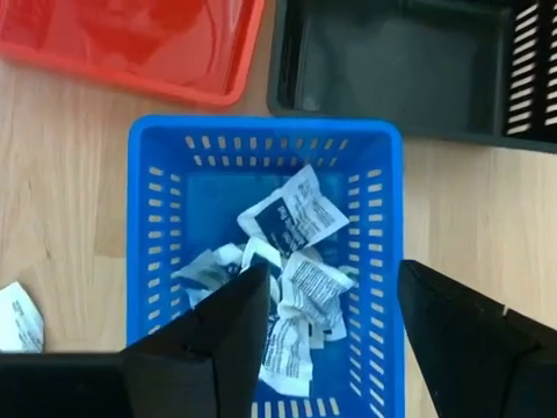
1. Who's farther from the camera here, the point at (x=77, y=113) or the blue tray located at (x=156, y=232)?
the point at (x=77, y=113)
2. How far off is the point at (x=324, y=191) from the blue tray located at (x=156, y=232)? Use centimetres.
9.1 cm
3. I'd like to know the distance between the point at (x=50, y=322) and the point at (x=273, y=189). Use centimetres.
13.7 cm
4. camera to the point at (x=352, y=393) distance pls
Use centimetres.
19.6 cm
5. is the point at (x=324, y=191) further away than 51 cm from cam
no
